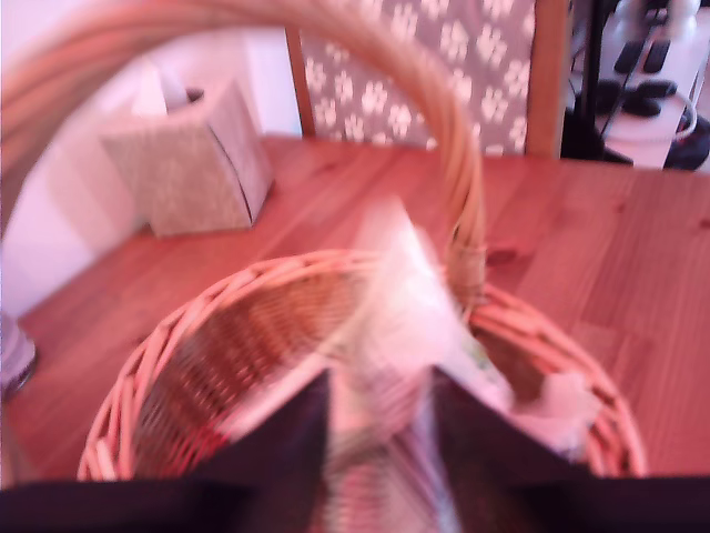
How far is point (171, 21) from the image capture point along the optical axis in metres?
0.117

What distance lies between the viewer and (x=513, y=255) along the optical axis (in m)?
0.398

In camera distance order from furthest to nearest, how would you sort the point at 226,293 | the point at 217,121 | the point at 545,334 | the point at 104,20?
the point at 217,121 > the point at 226,293 > the point at 545,334 > the point at 104,20

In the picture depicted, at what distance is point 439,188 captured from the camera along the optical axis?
19.43 inches

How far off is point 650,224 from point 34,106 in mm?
408

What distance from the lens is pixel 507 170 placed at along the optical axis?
0.492m

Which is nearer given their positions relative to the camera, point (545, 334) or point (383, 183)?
point (545, 334)

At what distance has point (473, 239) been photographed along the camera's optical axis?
0.191 metres

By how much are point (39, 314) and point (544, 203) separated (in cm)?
47.7

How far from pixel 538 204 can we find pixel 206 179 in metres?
0.308

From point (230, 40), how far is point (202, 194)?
203 millimetres

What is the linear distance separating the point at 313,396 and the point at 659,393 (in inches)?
9.98

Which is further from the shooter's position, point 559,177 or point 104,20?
point 559,177

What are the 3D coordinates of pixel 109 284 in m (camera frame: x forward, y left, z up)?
(0.491, 0.247, -0.012)

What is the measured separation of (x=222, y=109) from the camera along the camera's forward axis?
1.533 feet

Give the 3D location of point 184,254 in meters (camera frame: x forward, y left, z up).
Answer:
(0.503, 0.178, 0.018)

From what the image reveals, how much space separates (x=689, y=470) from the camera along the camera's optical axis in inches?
9.93

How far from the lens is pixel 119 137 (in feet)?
1.521

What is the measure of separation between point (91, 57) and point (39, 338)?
42.2 centimetres

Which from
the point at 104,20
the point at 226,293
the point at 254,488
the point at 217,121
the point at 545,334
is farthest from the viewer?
the point at 217,121

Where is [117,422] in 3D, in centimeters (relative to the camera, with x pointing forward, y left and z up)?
(20.3, 9.9, -6.0)

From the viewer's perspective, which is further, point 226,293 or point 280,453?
point 226,293

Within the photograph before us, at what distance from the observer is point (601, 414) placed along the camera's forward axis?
16.0cm
